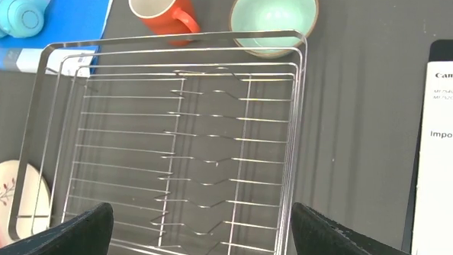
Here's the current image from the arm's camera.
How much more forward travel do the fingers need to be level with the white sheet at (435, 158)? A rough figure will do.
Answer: 0.17 meters
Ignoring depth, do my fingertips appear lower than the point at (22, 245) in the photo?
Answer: no
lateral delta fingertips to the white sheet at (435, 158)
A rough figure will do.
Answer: right 0.29 meters
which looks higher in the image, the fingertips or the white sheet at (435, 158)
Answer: the white sheet at (435, 158)
